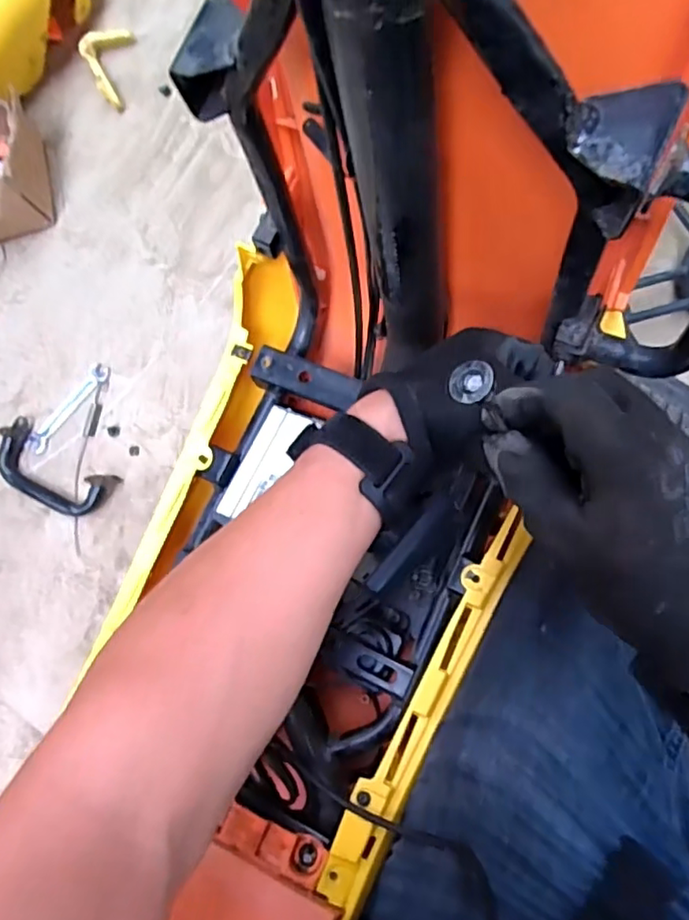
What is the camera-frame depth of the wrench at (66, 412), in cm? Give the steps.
Opposite edges: (107, 367), (31, 449)
Real span across the line of sight ≈ 13.5 cm
Span in the image = √((107 − 31)² + (449 − 367)²) = 112 px
Focal length ≈ 620 px
Distance from the camera = focal length × real span ÷ span in the image = 620 × 13.5 ÷ 112 = 74.7 cm
